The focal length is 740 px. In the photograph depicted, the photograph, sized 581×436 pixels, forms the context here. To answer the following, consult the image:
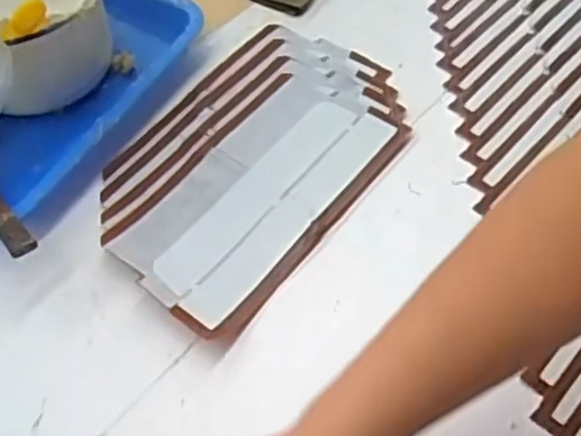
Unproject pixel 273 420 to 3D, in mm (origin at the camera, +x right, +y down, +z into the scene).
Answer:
(-11, 133, 482)

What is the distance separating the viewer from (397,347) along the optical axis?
33.8 cm

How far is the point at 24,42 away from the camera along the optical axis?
55.4cm

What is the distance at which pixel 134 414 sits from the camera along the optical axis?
48.1 centimetres

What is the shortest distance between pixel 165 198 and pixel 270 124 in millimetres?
112

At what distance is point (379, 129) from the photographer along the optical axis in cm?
61.5

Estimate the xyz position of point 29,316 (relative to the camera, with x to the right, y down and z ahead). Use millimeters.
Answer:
(-186, 70, 525)

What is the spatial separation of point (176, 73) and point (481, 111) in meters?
0.271

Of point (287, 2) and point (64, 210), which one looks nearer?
point (64, 210)

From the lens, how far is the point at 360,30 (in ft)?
2.251

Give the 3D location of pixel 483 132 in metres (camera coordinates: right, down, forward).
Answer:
(0.161, -0.072, 0.614)

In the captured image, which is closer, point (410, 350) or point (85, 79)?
point (410, 350)

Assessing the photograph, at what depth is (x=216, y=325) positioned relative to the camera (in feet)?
1.660

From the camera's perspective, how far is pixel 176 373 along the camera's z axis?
1.622 ft

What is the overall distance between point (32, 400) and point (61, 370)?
0.086ft

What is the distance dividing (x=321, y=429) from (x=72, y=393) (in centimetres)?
21.9

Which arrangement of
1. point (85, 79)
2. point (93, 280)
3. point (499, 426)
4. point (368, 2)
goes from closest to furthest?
point (499, 426)
point (93, 280)
point (85, 79)
point (368, 2)

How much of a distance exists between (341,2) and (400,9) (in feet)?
0.191

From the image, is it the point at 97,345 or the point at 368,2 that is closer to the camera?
the point at 97,345

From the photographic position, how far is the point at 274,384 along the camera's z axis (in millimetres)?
493

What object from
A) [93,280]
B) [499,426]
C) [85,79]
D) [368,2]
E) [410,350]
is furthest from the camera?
[368,2]

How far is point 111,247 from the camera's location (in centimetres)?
53.9

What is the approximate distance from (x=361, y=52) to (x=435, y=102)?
0.282 feet
